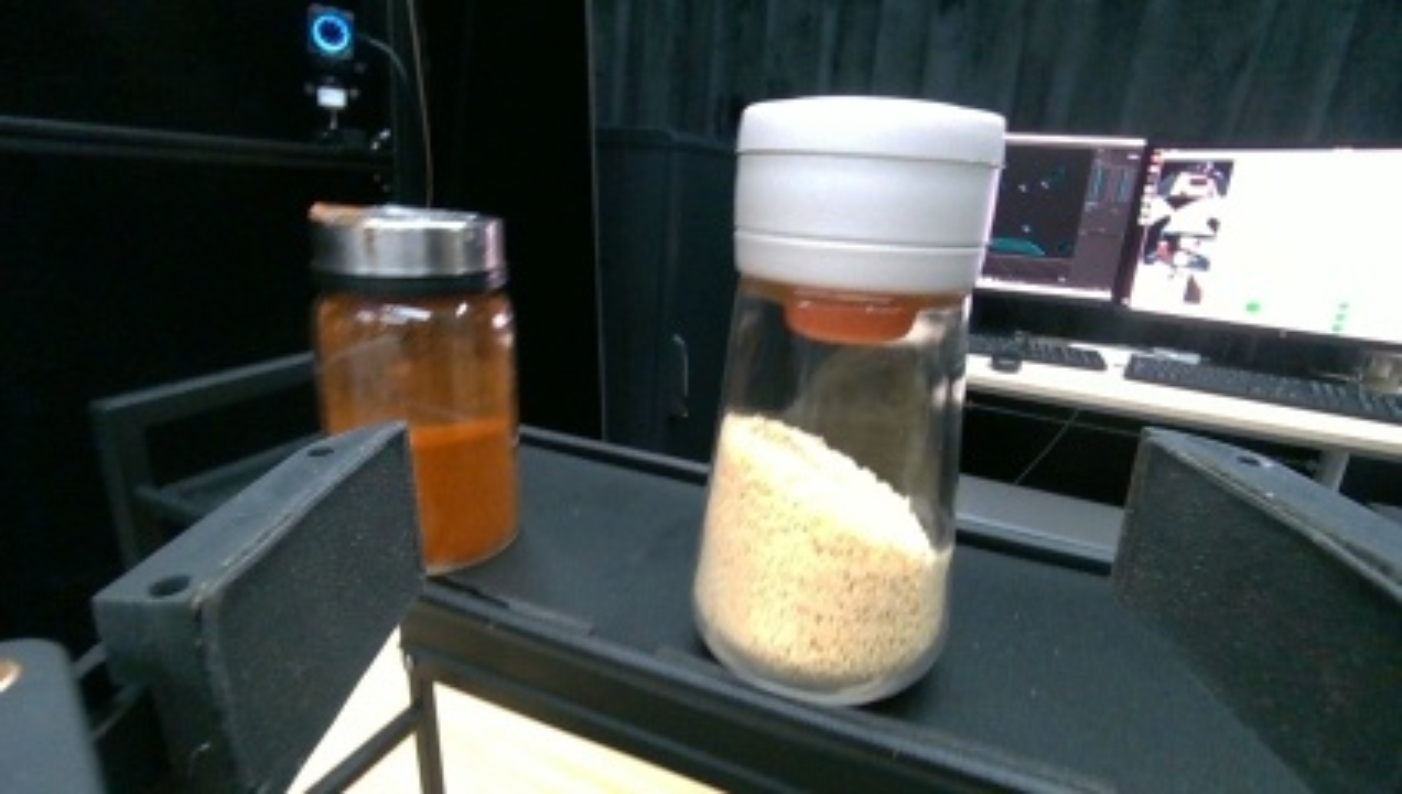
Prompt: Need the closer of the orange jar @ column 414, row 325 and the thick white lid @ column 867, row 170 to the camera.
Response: The thick white lid.

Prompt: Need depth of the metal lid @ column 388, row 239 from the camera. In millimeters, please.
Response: Approximately 200 mm.

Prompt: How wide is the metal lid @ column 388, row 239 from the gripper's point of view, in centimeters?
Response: Approximately 1.9 cm.

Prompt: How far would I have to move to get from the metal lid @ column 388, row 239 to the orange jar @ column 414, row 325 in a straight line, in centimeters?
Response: Approximately 2.5 cm.

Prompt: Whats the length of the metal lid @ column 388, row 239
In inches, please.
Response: Approximately 2.1 in.

